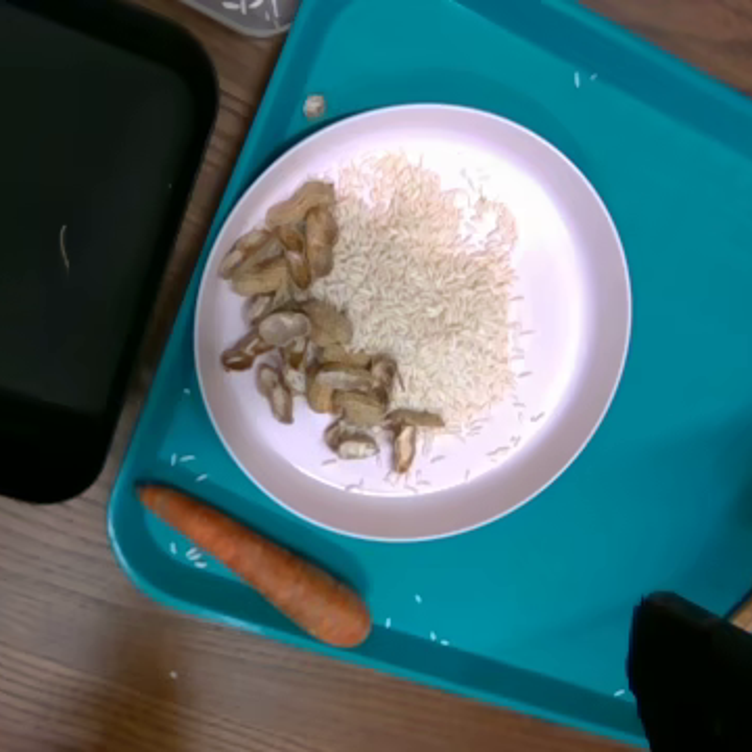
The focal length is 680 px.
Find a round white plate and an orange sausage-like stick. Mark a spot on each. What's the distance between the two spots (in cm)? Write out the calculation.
Round white plate: at (481, 473), depth ≈ 32.2 cm
Orange sausage-like stick: at (314, 598), depth ≈ 30.8 cm
Offset across the image ≈ 9.7 cm
Depth offset = 32.2 - 30.8 = 1.4 cm
Distance = √(offset across the image² + depth offset²) = √(9.7² + 1.4²) = 9.8 cm
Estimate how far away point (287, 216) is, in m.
0.277
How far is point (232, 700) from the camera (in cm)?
34.9
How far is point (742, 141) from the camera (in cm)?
29.4
